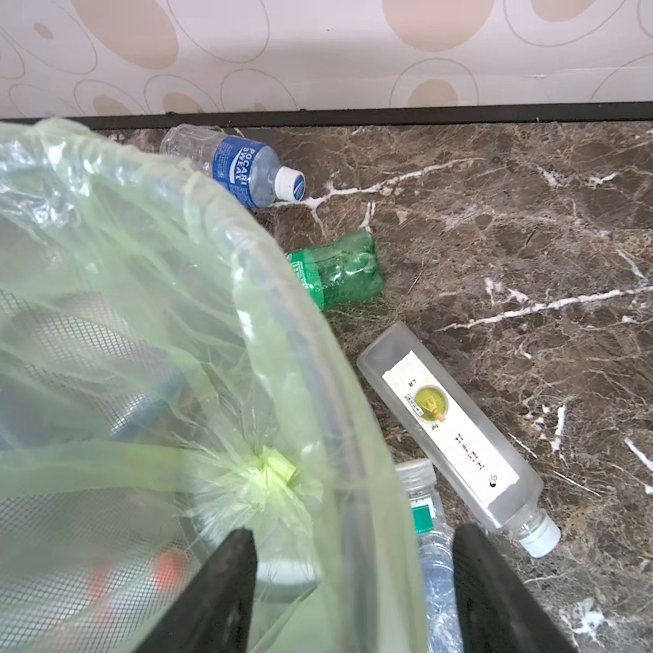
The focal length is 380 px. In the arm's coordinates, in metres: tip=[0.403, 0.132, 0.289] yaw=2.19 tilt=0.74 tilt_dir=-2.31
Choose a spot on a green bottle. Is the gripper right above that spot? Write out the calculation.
Green bottle: pixel (338, 271)
Spot straight below the gripper: (350, 546)
Offset right in the picture: about -0.054 m
Offset up in the picture: about 0.164 m
Picture right, in the arm's axes = (cos(yaw), sin(yaw)) = (cos(2.19), sin(2.19)) = (-0.580, 0.814)
Picture up, in the arm's axes = (-sin(yaw), cos(yaw)) = (-0.814, -0.580)
Move = offset right * picture right + offset up * picture up = -0.054 * (-0.580, 0.814) + 0.164 * (-0.814, -0.580) = (-0.102, -0.139) m
New position = tip + move = (0.403, 0.132) + (-0.102, -0.139) = (0.301, -0.007) m
Length of the move = sqrt((-0.102)^2 + (-0.139)^2) = 0.172 m
Lined up (within 0.02 m)? 0.172 >= 0.02, so no
